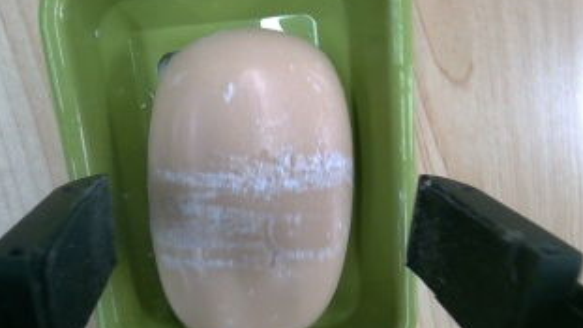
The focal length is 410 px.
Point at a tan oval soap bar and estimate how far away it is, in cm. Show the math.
Pixel: (252, 147)
Edge pixels: (149, 187), (351, 187)
Span in the image = 351 − 149 = 202 px
True span ≈ 4.7 cm
Distance = focal length × true span / span in the image = 410 × 4.7 / 202 = 9.5 cm
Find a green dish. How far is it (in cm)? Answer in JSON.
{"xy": [128, 12], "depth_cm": 11.4}
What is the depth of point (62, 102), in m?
0.096
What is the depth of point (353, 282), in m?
0.124
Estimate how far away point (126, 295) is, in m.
0.112
